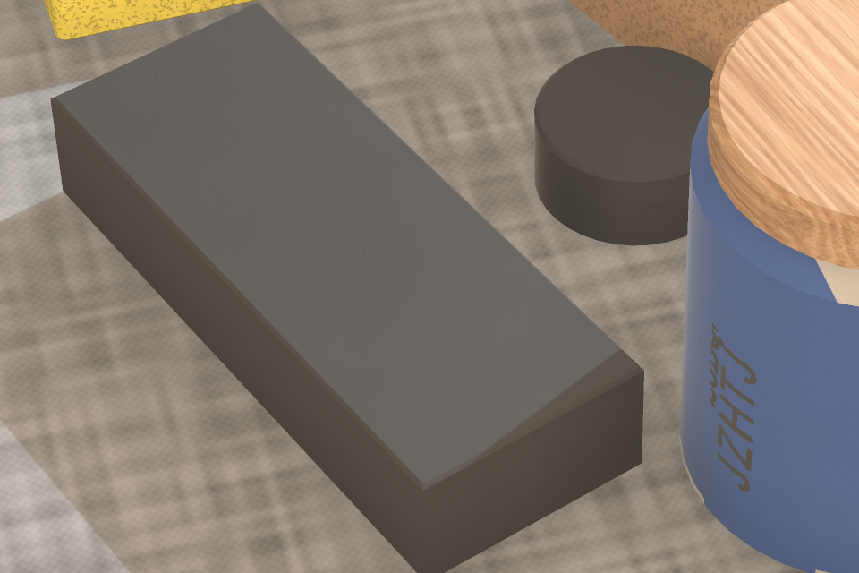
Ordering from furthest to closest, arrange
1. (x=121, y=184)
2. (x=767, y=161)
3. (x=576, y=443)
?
(x=121, y=184)
(x=576, y=443)
(x=767, y=161)

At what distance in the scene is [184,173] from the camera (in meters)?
0.84

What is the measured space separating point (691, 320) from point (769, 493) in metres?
0.04

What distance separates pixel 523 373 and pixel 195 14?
0.620ft

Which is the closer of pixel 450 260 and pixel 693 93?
pixel 450 260

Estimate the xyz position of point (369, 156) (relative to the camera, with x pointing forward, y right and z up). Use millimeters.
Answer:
(841, -15, 31)

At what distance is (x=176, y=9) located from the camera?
92.5 cm

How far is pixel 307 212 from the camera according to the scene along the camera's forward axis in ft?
2.71

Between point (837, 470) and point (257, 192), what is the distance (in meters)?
0.16

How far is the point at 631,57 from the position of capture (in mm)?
878

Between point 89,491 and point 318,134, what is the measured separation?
106 mm

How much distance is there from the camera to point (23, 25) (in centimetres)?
92.9

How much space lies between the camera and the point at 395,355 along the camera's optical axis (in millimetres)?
794

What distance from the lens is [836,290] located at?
2.358ft

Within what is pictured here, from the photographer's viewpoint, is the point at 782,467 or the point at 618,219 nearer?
the point at 782,467

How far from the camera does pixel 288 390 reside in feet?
2.65

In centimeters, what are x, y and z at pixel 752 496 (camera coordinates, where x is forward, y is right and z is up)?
(77.4, 7.2, -4.7)
